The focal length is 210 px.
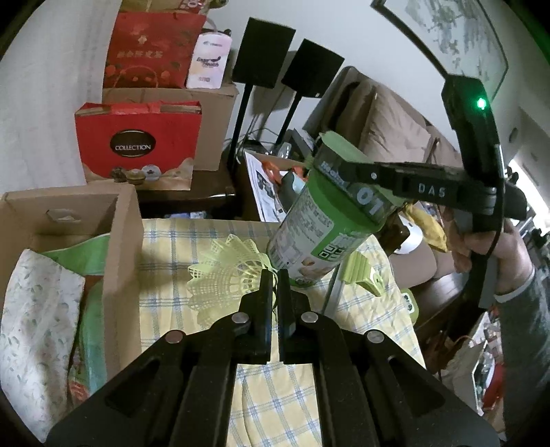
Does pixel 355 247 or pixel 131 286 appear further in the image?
pixel 355 247

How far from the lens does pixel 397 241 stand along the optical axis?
53.7cm

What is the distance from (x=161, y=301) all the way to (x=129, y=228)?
9.2cm

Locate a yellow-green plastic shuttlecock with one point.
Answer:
(226,275)

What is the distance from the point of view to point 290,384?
0.19m

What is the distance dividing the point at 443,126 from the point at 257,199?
65.32 inches

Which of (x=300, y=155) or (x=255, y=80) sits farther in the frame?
(x=300, y=155)

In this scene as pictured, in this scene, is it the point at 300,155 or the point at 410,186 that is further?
the point at 300,155

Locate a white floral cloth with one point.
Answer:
(31, 326)

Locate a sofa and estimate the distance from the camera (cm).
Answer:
(388, 130), 76.8 cm

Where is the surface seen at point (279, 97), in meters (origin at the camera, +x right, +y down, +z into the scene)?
(0.030, -0.578, 0.869)

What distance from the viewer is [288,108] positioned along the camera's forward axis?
92.7cm

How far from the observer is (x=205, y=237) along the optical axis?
0.28 m

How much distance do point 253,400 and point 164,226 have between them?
0.25 meters

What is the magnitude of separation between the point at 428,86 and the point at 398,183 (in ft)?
4.74

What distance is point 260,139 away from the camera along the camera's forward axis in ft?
3.36

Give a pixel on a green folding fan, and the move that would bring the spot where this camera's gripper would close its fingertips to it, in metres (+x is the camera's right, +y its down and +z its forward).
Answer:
(361, 275), offset (0.141, 0.052, 0.182)

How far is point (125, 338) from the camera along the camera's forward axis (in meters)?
0.12

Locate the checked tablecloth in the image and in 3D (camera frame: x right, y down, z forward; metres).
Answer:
(275, 395), at (0.002, 0.193, 0.177)

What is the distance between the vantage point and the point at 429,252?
85.7 centimetres

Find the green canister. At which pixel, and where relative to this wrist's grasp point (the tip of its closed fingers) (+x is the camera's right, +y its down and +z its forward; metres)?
[319,234], offset (0.047, -0.022, 0.082)

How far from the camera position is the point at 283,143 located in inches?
33.37

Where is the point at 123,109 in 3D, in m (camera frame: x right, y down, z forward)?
(-0.325, -0.243, 0.326)
